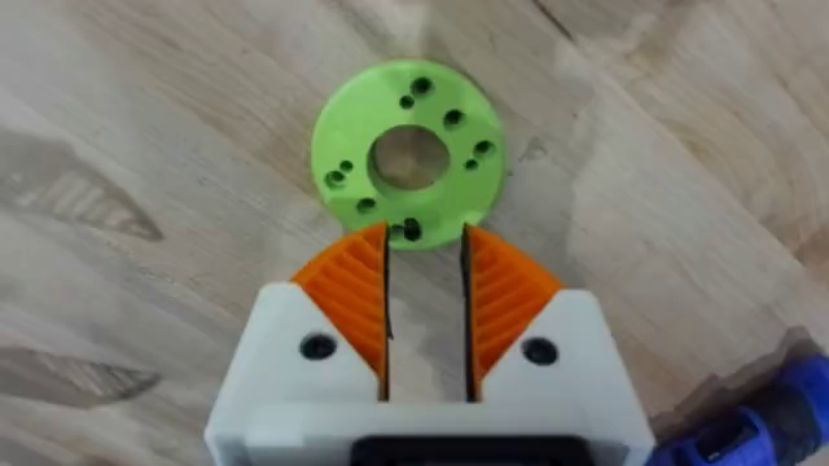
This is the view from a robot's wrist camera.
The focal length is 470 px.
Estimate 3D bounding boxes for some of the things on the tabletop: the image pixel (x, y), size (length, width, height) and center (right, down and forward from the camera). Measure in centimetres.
green ring disc: [439, 99]; [8.5, 8.3, 2.1]; [-0.2, -3.7, 22.1] cm

